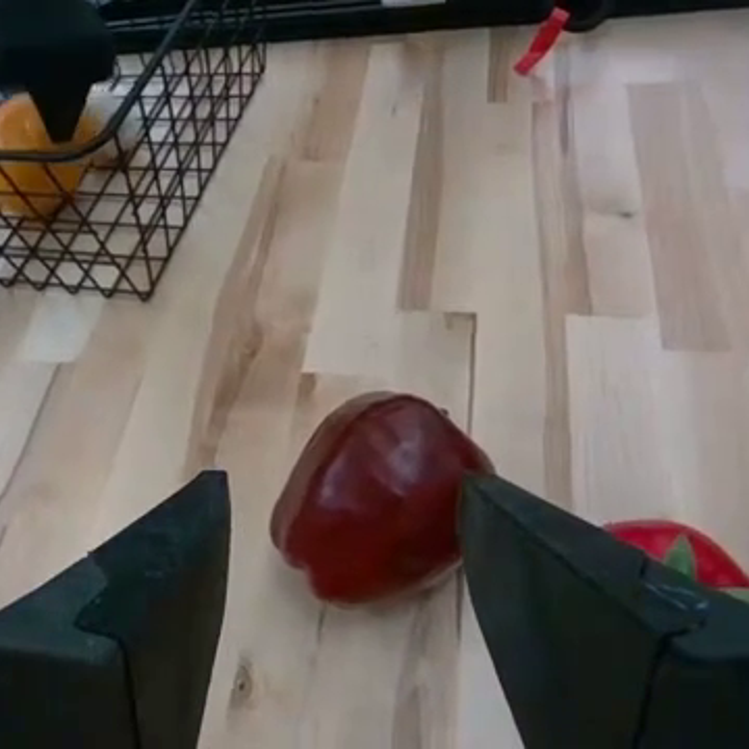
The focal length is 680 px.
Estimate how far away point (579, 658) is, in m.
0.070
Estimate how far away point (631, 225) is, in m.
0.369
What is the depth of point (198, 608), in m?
0.083
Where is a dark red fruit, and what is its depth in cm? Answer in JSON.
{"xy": [377, 496], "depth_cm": 23.3}
